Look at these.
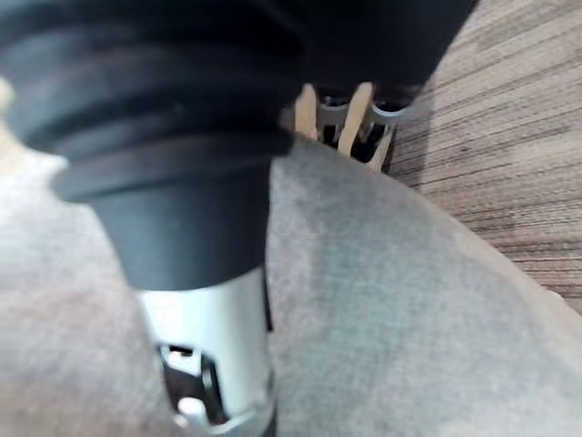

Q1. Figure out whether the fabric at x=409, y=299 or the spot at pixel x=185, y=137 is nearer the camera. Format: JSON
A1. {"value": "spot at pixel x=185, y=137"}

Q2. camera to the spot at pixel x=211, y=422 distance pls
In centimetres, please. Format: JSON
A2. {"value_cm": 6.0}

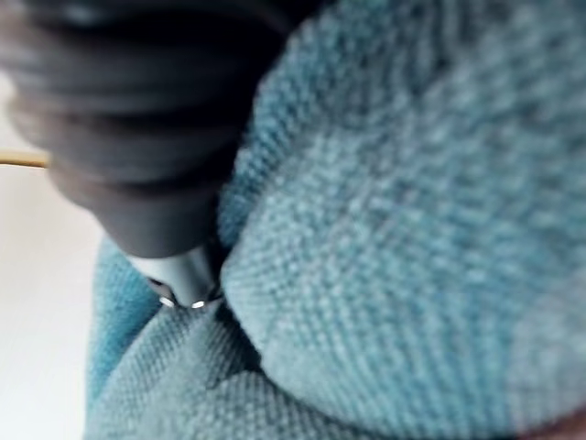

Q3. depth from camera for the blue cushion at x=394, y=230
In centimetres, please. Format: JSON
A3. {"value_cm": 4.4}

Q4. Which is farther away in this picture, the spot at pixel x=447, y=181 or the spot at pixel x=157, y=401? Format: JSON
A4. {"value": "spot at pixel x=157, y=401"}

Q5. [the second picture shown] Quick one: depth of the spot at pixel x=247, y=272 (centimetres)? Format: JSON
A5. {"value_cm": 6.5}

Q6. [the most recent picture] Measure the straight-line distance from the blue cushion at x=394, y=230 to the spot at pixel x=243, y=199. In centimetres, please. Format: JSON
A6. {"value_cm": 3.5}

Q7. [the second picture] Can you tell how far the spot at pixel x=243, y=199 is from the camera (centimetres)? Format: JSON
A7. {"value_cm": 6.4}

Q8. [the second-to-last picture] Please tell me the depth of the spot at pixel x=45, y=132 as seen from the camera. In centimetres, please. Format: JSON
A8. {"value_cm": 6.2}

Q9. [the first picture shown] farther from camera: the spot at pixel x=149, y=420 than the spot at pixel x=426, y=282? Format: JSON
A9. {"value": false}

